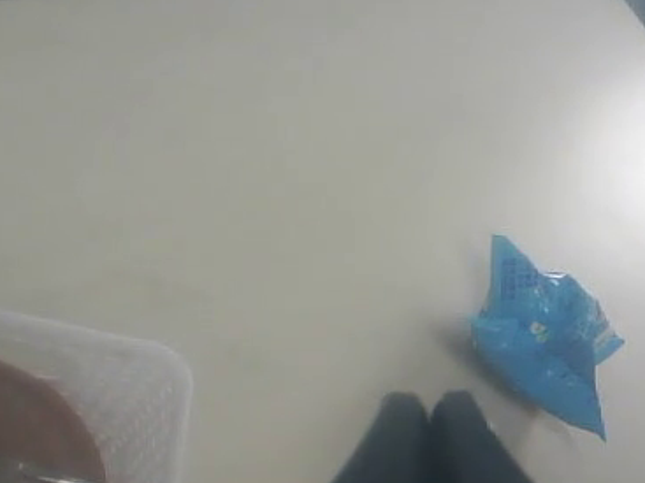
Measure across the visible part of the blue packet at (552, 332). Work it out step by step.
Actual size: about 8.4 cm
Edges: (517, 391), (579, 287)
Size in pixels = sqrt((579 - 517)^2 + (391 - 287)^2) = 121 px
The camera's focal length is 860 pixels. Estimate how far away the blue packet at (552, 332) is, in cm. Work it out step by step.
Distance from the camera = focal length * actual size / size in pixels = 860 * 8.4 / 121 = 59.7 cm
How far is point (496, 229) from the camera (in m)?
0.672
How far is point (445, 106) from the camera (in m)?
0.719
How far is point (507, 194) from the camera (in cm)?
70.2
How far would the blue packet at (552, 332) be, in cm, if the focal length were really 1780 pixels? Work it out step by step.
Distance from the camera = focal length * actual size / size in pixels = 1780 * 8.4 / 121 = 123.6 cm
